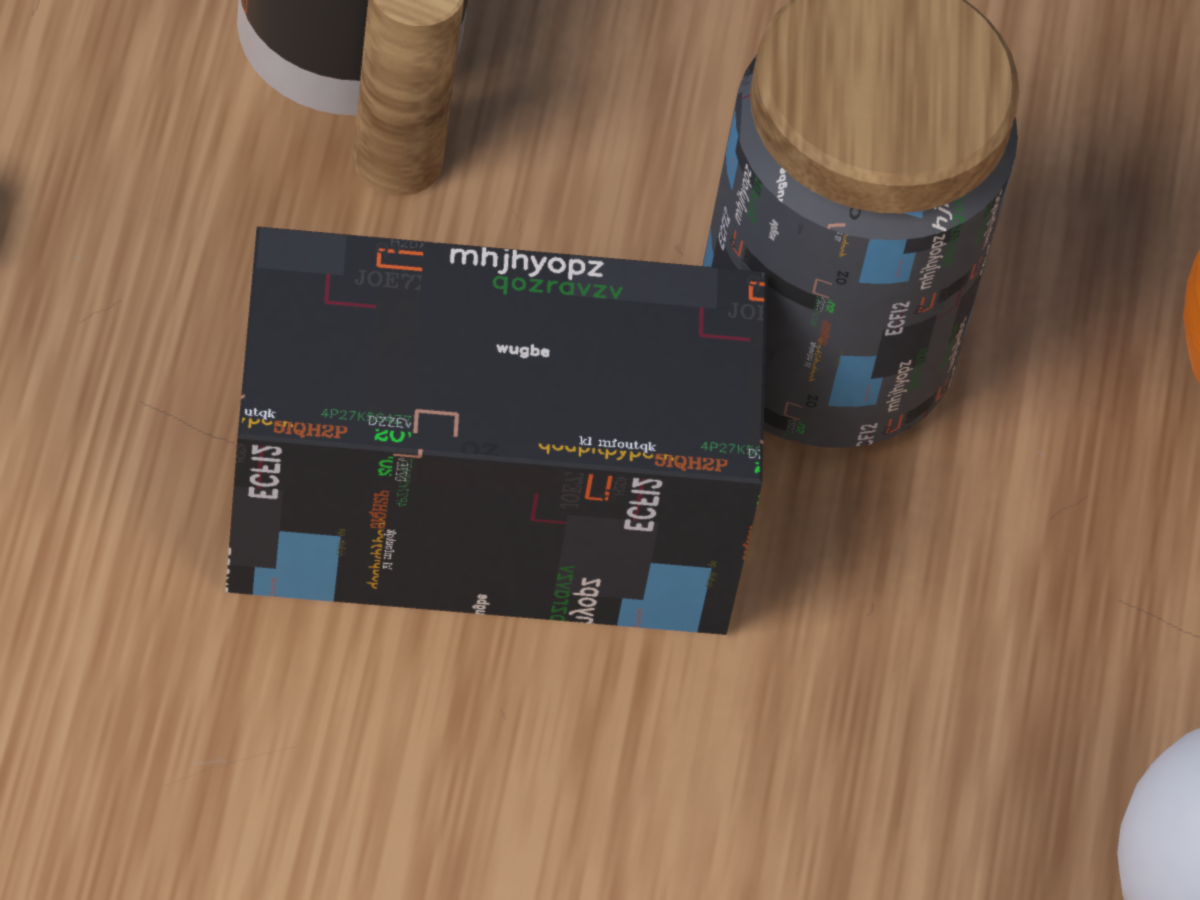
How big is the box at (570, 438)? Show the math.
Physical size: about 12.2 cm
Opposite edges: (240, 409), (762, 455)
Size in the image = sqrt((762 - 240)^2 + (455 - 409)^2) = 524 px
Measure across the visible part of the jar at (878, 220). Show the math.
Physical size: about 6.6 cm
Opposite edges: (718, 188), (990, 243)
Size in the image = sqrt((990 - 718)^2 + (243 - 188)^2) = 278 px
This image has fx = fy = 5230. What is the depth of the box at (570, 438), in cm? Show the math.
Depth = focal length * physical size / size in the image = 5230 * 12.2 / 524 = 121.8 cm
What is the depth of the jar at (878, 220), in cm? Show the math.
Depth = focal length * physical size / size in the image = 5230 * 6.6 / 278 = 124.2 cm
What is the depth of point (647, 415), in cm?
121.9
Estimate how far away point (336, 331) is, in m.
1.223
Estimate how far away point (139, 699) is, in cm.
124.5
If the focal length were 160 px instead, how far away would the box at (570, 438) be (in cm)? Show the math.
Depth = focal length * physical size / size in the image = 160 * 12.2 / 524 = 3.7 cm
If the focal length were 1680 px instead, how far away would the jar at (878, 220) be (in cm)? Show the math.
Depth = focal length * physical size / size in the image = 1680 * 6.6 / 278 = 39.9 cm
